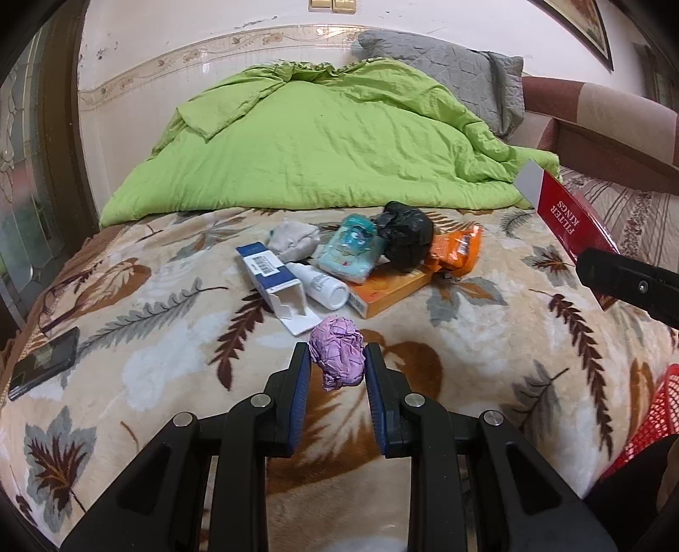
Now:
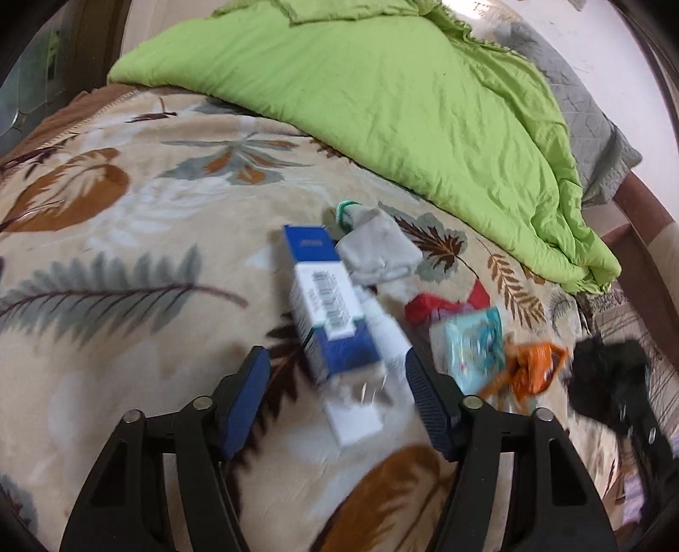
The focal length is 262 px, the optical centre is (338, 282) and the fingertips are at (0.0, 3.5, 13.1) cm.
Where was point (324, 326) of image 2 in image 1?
[260, 274]
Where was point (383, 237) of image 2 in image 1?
[285, 228]
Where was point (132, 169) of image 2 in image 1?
[150, 263]
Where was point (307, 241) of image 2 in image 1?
[250, 249]
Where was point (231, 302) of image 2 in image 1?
[220, 289]
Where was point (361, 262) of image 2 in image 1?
[280, 246]
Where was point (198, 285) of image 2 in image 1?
[201, 289]
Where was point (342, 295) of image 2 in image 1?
[269, 261]
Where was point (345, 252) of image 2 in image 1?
[271, 246]
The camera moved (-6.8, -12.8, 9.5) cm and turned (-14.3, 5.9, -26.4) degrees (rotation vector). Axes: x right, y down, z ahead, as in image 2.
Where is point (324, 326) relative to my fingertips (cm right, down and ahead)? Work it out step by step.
Match in image 1: (260, 274)
Lens distortion: small
Without the rotation = (260, 274) rotated by (14.3, -5.9, 26.4) degrees = (254, 163)
Shift in y = 163 - 326 = -163 px
Pixels from centre = 163 - 282 = -119 px
Depth = (focal length * move down - pixels from centre * move ahead) / shift = (262 * (-12.8) - (-119) * 9.5) / (-163) = (-3353.6 - (-1130.5)) / (-163) = -2223.1 / (-163) = 13.6 cm
Right of the camera = (x - centre x) * depth / focal length = (324 - 338) * 13.6 / 262 = -0.7 cm
Down from the camera = (y - centre y) * depth / focal length = (326 - 282) * 13.6 / 262 = 2.3 cm
From the fingertips = (right, down, depth) - fingertips = (-0.7, 2.3, 13.6) - (0.0, 3.5, 13.1) = (-0.7, -1.2, 0.5) cm
Between the fingers? maybe
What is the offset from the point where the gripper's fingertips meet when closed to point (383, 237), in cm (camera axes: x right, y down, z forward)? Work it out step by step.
Match in image 1: (285, 228)
Lens distortion: small
Without the rotation = (285, 228) rotated by (14.3, -5.9, 26.4) degrees = (300, 127)
Shift in y = 127 - 237 = -110 px
Pixels from centre = 127 - 282 = -155 px
Depth = (focal length * move down - pixels from centre * move ahead) / shift = (262 * (-12.8) - (-155) * 9.5) / (-110) = (-3353.6 - (-1472.5)) / (-110) = -1881.1 / (-110) = 17.1 cm
Right of the camera = (x - centre x) * depth / focal length = (383 - 338) * 17.1 / 262 = 2.9 cm
Down from the camera = (y - centre y) * depth / focal length = (237 - 282) * 17.1 / 262 = -2.9 cm
From the fingertips = (right, down, depth) - fingertips = (2.9, -2.9, 17.1) - (0.0, 3.5, 13.1) = (2.9, -6.4, 4.0) cm
Between the fingers? no
